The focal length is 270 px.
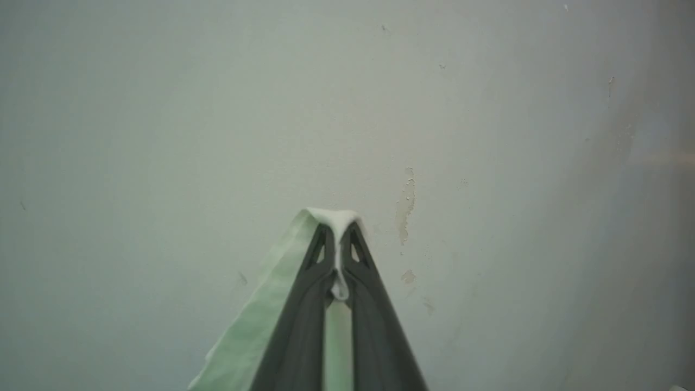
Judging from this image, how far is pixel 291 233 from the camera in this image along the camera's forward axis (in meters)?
0.26

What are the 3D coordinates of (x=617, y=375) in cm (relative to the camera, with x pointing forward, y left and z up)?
(42.0, -45.7, -28.5)

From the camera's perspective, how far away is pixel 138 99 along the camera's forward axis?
0.22 metres

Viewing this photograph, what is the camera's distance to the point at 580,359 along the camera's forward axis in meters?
0.39

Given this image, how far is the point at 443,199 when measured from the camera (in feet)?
1.03

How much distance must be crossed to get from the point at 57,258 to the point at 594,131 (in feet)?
2.28

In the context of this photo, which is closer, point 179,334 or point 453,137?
point 179,334

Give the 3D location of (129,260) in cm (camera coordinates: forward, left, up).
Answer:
(22.4, 18.9, -4.6)

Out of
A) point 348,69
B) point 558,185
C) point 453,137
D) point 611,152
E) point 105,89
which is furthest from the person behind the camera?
point 611,152

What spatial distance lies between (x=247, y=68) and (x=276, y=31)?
0.05 meters

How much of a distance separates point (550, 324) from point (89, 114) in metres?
0.58

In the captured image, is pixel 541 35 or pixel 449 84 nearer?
pixel 449 84

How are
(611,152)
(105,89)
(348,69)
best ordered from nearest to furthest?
1. (105,89)
2. (348,69)
3. (611,152)

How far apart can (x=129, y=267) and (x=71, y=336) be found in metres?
0.07

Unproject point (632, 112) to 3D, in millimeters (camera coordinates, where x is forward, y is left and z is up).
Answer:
(453, -516, 174)

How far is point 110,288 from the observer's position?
0.720 feet

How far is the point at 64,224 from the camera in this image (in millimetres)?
210

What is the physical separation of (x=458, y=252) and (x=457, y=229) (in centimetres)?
2.8

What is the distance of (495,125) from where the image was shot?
0.35 metres

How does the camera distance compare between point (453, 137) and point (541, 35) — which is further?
point (541, 35)

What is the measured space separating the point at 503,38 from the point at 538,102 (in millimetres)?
104

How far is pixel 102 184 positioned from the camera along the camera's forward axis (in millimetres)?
215

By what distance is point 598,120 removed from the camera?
0.42 meters
